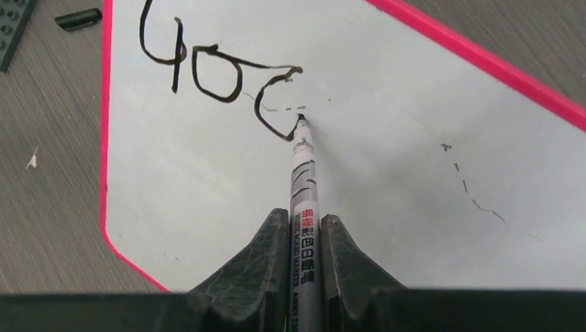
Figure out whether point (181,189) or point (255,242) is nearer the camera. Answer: Point (255,242), it seems.
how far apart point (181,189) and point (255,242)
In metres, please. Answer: The distance is about 0.175 metres.
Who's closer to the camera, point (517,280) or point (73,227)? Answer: Point (517,280) is nearer the lens.
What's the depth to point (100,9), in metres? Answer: Depth: 0.434 metres.
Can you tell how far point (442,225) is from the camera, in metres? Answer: 0.189 metres, roughly.
